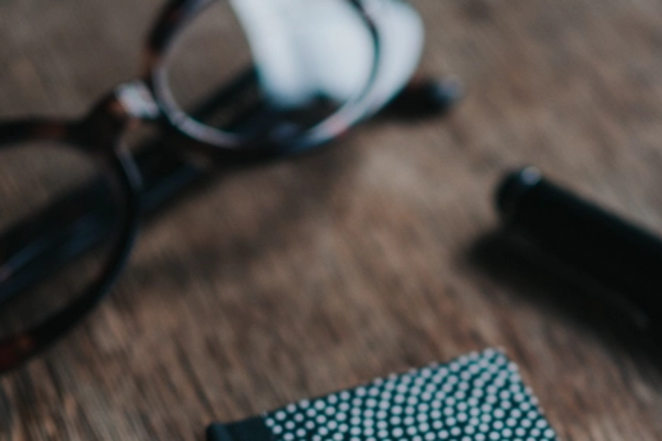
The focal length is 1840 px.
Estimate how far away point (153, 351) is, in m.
0.330
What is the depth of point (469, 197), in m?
0.357
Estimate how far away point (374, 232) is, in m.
0.350
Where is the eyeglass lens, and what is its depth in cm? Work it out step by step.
Location: (276, 48)
Opposite edges: (170, 52), (374, 45)
Apparent size = sqrt((374 - 170)**2 + (52 - 45)**2) = 204 px
Physical size ~ 4.2 cm
Distance from the camera = focal length * physical size / apparent size = 1840 * 4.2 / 204 = 37.9 cm
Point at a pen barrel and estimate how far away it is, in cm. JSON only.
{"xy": [623, 260], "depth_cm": 33.2}
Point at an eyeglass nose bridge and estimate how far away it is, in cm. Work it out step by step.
Location: (118, 115)
Opposite edges: (78, 141), (151, 92)
Apparent size = sqrt((151 - 78)**2 + (141 - 92)**2) = 88 px
Physical size ~ 1.7 cm
Distance from the camera = focal length * physical size / apparent size = 1840 * 1.7 / 88 = 35.5 cm
